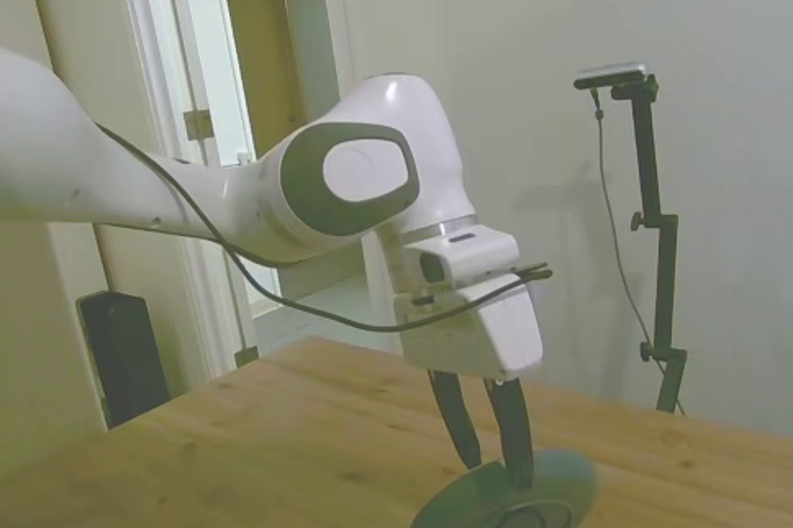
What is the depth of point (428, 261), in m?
0.494
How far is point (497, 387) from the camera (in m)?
0.497
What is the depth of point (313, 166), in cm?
45.4
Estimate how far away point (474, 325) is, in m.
0.487
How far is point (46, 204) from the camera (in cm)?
39.9
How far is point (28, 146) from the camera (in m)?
0.367
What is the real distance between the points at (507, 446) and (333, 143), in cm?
26.9
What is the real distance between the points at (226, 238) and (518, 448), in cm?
29.7
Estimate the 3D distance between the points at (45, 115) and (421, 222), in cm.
26.8
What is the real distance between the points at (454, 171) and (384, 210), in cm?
8.5
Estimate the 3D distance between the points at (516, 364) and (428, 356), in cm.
13.5
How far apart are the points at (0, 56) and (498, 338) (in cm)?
35.6
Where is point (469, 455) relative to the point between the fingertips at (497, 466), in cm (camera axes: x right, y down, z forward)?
-2.1, 0.0, 3.5
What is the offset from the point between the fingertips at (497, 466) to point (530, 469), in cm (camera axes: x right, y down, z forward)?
2.0, -1.1, -4.3
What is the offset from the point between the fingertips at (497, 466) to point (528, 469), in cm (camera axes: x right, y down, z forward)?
1.9, -1.1, -4.3
